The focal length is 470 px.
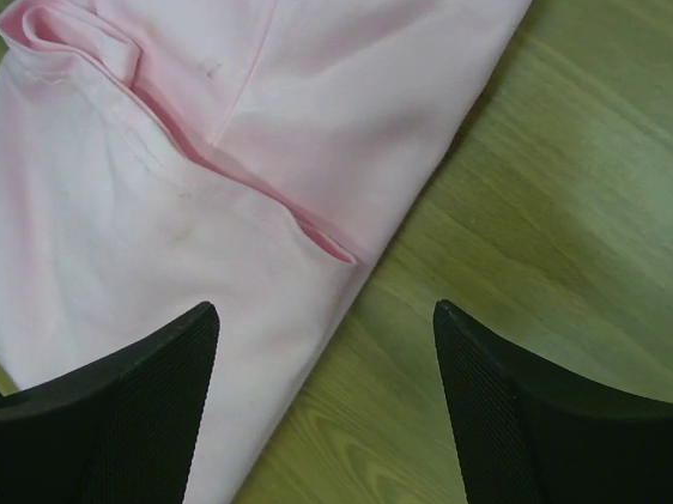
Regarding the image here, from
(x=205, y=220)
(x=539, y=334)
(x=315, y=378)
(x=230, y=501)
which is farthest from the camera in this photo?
(x=230, y=501)

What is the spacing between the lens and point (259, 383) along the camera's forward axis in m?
0.229

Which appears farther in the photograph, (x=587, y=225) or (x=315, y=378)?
(x=315, y=378)

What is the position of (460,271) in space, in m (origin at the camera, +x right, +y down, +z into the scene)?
(0.053, 0.008, 0.200)

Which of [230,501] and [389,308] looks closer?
[389,308]

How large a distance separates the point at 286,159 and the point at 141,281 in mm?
101

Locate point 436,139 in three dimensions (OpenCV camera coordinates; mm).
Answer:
(40, -45, 186)

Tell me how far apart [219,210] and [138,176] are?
4.4 cm

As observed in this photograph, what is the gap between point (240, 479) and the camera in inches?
9.96

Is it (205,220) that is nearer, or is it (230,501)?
(205,220)

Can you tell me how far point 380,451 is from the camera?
232 millimetres

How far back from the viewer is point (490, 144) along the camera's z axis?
187 millimetres

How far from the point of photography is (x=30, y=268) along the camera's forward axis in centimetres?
28.4

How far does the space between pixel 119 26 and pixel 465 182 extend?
186 mm

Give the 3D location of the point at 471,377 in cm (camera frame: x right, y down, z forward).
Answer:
(3.2, 2.9, 11.0)

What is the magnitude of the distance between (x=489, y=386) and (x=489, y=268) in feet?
0.351

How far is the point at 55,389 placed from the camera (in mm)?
83

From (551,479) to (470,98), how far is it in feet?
0.475

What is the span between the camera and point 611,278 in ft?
0.585

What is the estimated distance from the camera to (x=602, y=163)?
17.2 cm

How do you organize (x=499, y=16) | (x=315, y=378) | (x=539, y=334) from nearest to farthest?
(x=499, y=16)
(x=539, y=334)
(x=315, y=378)

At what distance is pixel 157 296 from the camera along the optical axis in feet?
0.793
